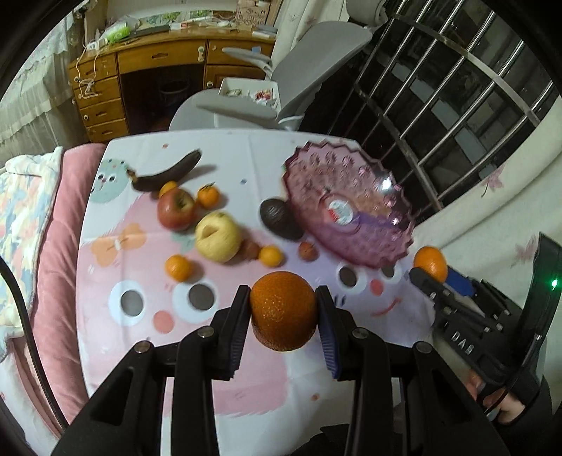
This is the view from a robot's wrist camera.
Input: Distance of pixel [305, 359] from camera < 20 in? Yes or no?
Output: yes
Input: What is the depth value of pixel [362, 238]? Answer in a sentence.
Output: The camera is 15.3 in from pixel [362, 238].
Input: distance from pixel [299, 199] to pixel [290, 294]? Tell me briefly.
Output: Roughly 10.6 in.
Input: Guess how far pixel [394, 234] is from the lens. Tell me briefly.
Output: 14.8 in from the camera.
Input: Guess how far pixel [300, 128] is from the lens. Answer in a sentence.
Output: It's about 40.2 in away.
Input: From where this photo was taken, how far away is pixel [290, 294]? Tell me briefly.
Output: 4.1 in, roughly.
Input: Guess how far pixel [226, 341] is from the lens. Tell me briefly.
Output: Approximately 3.0 in.
